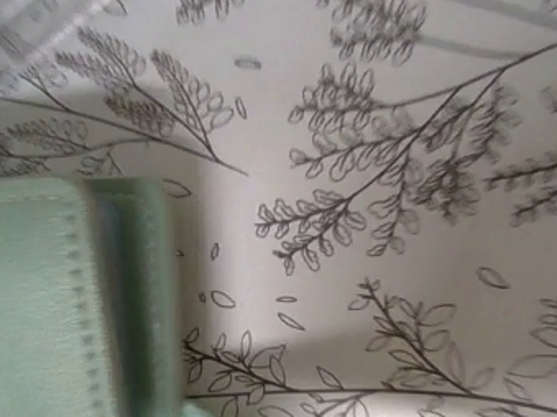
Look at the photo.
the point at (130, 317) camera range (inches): 4.6
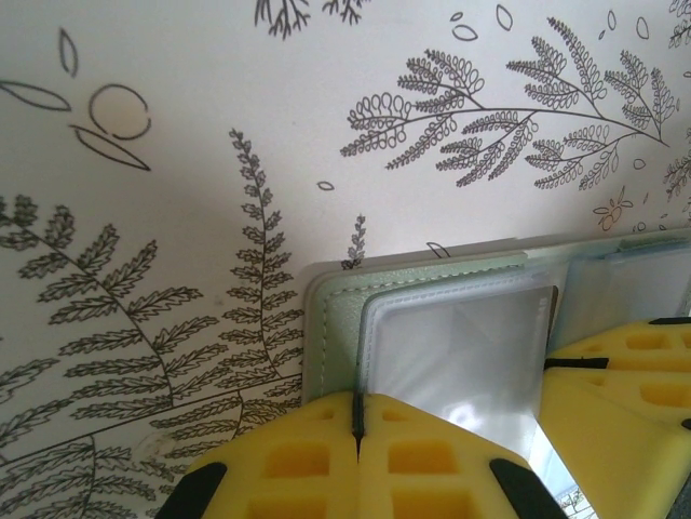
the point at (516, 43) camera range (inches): 3.4
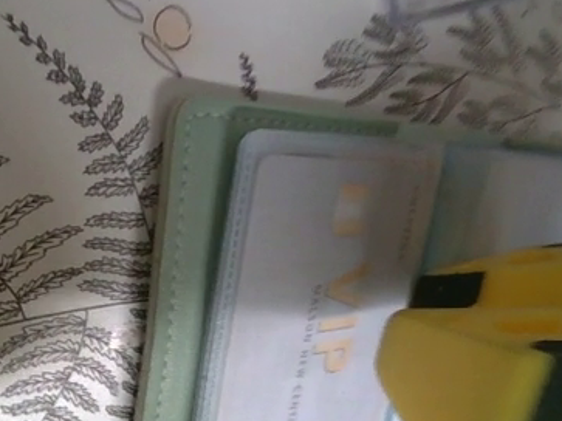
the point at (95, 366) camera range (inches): 4.4
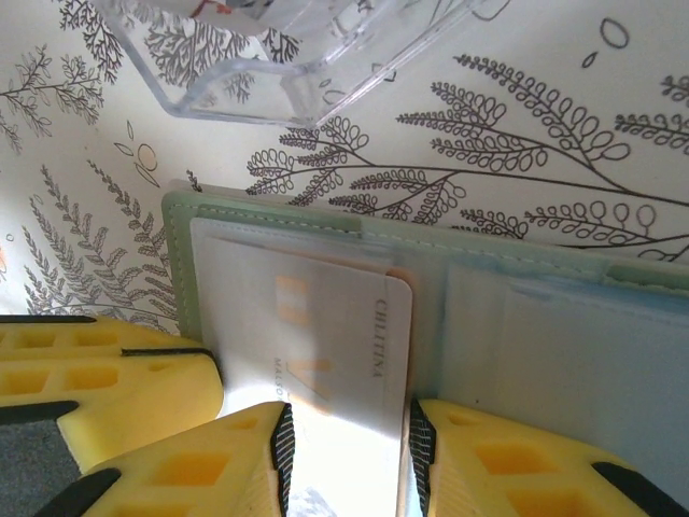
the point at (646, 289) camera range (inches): 2.5
